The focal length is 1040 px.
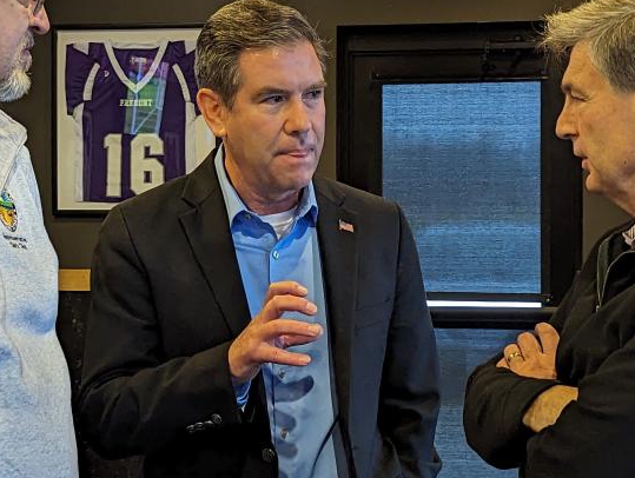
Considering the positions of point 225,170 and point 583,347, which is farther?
point 225,170

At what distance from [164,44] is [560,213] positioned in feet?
6.63

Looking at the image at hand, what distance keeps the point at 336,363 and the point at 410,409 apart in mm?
208

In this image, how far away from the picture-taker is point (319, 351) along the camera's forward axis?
192 cm

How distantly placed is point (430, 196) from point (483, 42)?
29.5 inches

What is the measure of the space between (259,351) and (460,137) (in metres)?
3.39

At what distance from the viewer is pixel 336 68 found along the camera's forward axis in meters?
4.93

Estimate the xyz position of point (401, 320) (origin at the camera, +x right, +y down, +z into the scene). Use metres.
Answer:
(0.16, 0.16, 2.03)

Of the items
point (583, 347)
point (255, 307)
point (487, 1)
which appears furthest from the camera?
point (487, 1)

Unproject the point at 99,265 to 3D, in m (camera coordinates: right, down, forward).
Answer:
(-0.42, 0.05, 1.96)

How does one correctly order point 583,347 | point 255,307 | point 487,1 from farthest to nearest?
point 487,1, point 255,307, point 583,347

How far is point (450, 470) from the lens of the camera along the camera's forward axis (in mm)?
4899

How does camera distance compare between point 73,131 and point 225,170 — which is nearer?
point 225,170

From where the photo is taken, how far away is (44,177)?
5.00 m

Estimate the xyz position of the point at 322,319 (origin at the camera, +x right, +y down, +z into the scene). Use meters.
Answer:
(0.01, 0.15, 1.94)

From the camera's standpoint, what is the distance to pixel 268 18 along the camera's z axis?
6.40 feet

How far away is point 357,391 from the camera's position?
189cm

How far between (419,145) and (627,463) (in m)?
3.57

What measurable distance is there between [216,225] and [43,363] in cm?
53

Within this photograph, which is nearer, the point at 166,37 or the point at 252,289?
the point at 252,289

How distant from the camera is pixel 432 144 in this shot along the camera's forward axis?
491 cm

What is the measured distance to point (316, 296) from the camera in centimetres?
196

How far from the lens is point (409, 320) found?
6.69ft
